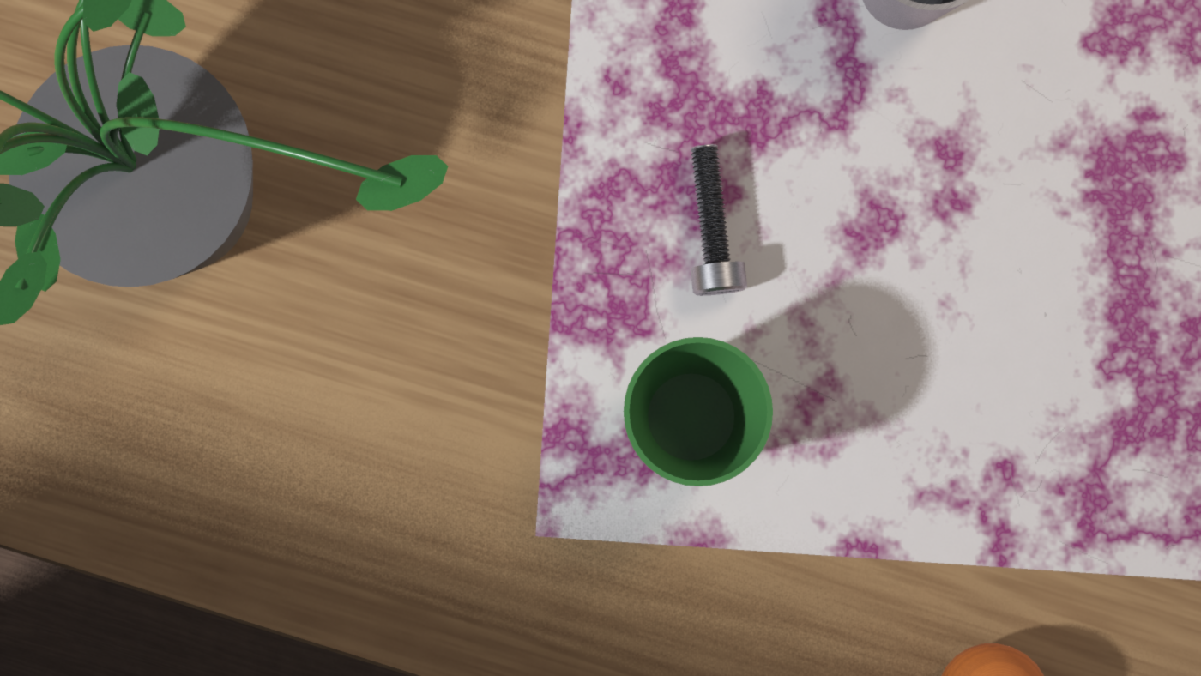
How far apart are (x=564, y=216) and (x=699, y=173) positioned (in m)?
0.08

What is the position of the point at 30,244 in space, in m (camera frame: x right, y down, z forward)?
(-0.256, -0.042, 0.921)

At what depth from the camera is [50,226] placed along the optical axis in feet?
3.08

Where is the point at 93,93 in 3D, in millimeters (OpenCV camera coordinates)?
(-239, -115, 965)

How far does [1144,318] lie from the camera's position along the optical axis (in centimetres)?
115.0

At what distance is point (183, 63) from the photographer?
1047 millimetres

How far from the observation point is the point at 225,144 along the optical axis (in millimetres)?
1044

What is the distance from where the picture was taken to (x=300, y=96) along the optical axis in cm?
115.9

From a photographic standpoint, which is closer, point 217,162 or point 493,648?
point 217,162

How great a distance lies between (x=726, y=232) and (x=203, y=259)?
288 millimetres

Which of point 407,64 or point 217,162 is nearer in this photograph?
point 217,162

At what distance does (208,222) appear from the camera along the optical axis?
1.04 m

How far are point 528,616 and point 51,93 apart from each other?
379 mm

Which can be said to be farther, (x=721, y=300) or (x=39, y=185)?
(x=721, y=300)

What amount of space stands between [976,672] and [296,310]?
0.42 metres

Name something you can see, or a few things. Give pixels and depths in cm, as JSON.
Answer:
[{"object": "cup", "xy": [697, 411], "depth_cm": 114.2}]

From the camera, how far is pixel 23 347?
3.769ft

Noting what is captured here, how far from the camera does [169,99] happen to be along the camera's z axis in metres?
1.05
